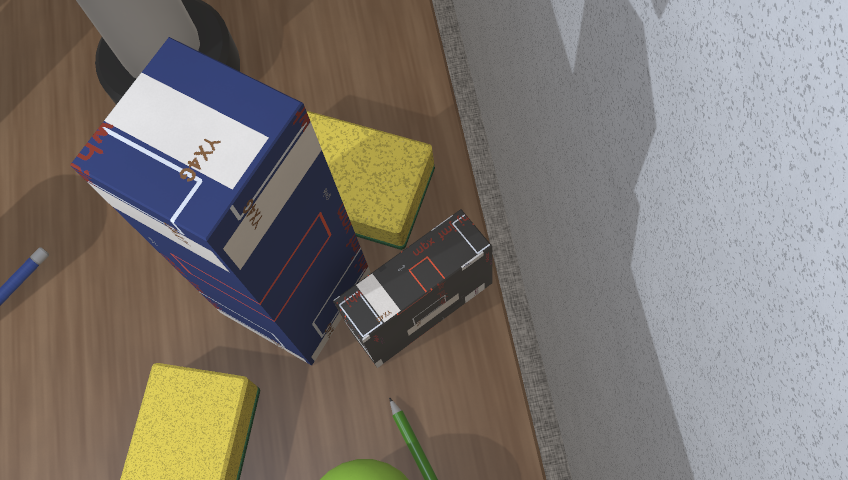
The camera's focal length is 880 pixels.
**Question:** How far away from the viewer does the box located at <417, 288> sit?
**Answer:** approx. 49.2 centimetres

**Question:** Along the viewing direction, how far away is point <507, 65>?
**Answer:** approx. 107.9 centimetres

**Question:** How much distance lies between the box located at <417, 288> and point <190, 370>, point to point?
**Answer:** approx. 14.8 centimetres

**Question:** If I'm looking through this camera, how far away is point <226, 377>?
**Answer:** approx. 51.9 centimetres

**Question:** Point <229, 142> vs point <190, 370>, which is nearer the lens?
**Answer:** point <229, 142>

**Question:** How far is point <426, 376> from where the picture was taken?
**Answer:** approx. 54.4 centimetres

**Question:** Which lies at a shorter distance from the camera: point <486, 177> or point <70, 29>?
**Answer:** point <70, 29>

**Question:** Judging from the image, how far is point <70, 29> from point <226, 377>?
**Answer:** approx. 31.5 centimetres

